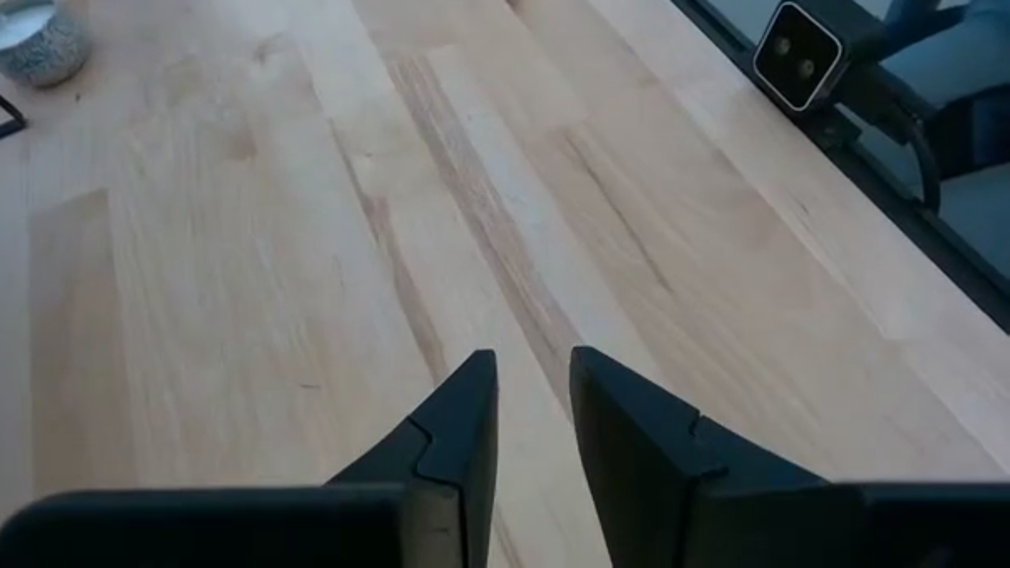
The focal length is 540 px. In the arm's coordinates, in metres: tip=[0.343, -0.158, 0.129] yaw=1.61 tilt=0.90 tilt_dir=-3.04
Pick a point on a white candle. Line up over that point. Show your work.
White candle: at (17, 24)
Spot straight below the gripper: (534, 485)
Error right in the picture ~ -0.328 m
Error up in the picture ~ 0.291 m
Picture right, in the arm's axes = (cos(yaw), sin(yaw)) = (cos(1.61), sin(1.61)) = (-0.039, 0.999)
Picture up, in the arm's axes = (-sin(yaw), cos(yaw)) = (-0.999, -0.039)
Move = error right * picture right + error up * picture up = -0.328 * (-0.039, 0.999) + 0.291 * (-0.999, -0.039) = (-0.278, -0.339) m
Goal = tip + move = (0.343, -0.158) + (-0.278, -0.339) = (0.065, -0.497) m
Distance to move = sqrt((-0.278)**2 + (-0.339)**2) = 0.438 m
Already lined up (within 0.02 m)? 0.438 >= 0.02, so no
